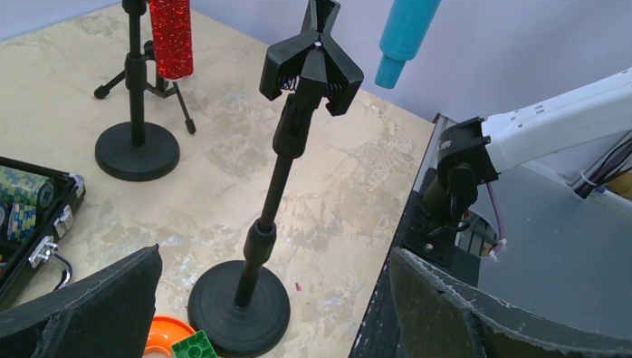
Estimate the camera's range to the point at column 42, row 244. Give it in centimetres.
Estimated at 36.3cm.
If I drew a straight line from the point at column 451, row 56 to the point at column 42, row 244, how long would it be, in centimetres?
roughly 72.2cm
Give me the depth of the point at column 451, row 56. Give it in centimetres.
I'd estimate 76.0cm.
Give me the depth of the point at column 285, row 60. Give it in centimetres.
It's about 19.4cm away.
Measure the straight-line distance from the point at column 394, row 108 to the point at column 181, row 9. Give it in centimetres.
About 53.3cm apart.
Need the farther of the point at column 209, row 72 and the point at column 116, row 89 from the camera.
The point at column 209, row 72, it's more distant.
